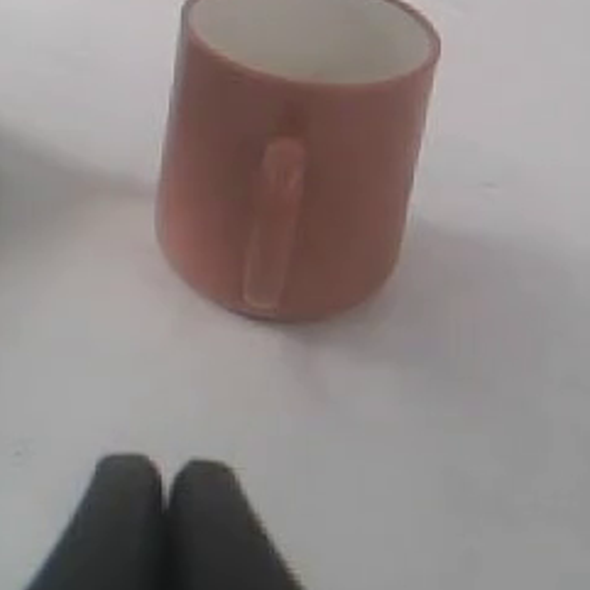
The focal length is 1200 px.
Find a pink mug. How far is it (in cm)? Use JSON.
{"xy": [302, 77], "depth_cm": 34.5}
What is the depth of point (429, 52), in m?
0.37
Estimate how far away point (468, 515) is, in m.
0.34
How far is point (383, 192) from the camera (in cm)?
37.9
